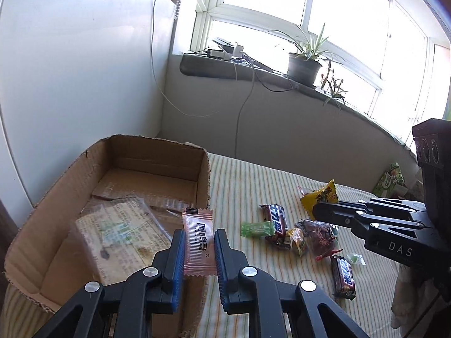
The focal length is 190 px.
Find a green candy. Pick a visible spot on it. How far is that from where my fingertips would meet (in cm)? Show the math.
Where the fingertips would meet: pixel (198, 235), depth ≈ 13.1 cm
Green candy: pixel (255, 229), depth ≈ 24.8 cm
Ahead = object depth - fingertip depth = 24.8 - 13.1 = 11.7 cm
Right of the fingertips ≈ 7.7 cm
Down from the fingertips ≈ 2.4 cm
Straight-line distance = √(ahead² + right² + down²) = √(11.7² + 7.7² + 2.4²) = 14.2 cm
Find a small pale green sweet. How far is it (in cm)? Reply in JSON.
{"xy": [356, 258], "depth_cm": 21.7}
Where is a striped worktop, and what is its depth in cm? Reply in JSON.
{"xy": [235, 177], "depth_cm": 34.7}
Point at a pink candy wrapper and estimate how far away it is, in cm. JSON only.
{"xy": [199, 240], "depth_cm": 11.9}
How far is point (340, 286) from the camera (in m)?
0.173
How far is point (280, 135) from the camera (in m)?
0.680
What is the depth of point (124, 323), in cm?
4.9
